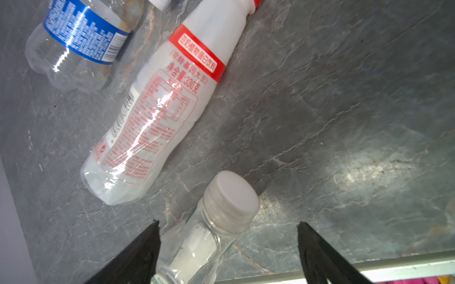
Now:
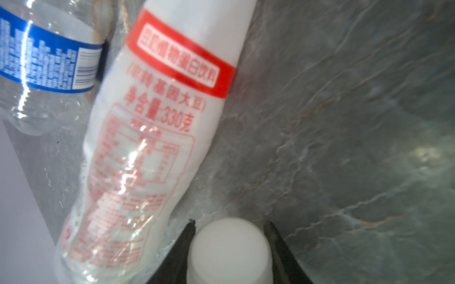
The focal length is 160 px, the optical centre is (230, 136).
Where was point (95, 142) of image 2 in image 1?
[143, 88]
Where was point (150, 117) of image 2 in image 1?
[178, 79]
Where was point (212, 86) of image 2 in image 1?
[212, 71]
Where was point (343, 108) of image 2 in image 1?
[279, 98]
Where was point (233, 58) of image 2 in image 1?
[225, 60]
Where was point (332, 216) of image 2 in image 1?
[269, 160]
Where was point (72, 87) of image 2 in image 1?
[101, 59]
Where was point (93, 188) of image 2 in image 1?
[134, 116]
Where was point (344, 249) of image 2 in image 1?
[274, 180]
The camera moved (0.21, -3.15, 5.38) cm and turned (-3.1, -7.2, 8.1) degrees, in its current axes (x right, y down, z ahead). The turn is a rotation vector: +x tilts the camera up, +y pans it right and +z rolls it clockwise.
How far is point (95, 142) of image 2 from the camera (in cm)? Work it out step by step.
Match in image 1: (143, 88)
Lens distortion: small
Without the rotation = (143, 88) rotated by (3.1, 7.2, -8.1) degrees = (160, 93)
Parallax in x = 160 - 95 = 65 px
Pixels from centre = 160 - 230 = -70 px
Depth = (focal length * move right - pixels from centre * move ahead) / parallax = (160 * 0.21 - (-70) * 5.38) / 65 = (33.6 - (-376.6)) / 65 = 410.2 / 65 = 6.3 cm
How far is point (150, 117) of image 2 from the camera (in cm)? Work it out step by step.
Match in image 1: (178, 79)
Lens distortion: small
Without the rotation = (178, 79) rotated by (3.1, 7.2, -8.1) degrees = (191, 78)
Parallax in x = 191 - 150 = 41 px
Pixels from centre = 191 - 230 = -39 px
Depth = (focal length * move right - pixels from centre * move ahead) / parallax = (160 * 0.21 - (-39) * 5.38) / 41 = (33.6 - (-209.82)) / 41 = 243.42 / 41 = 5.9 cm
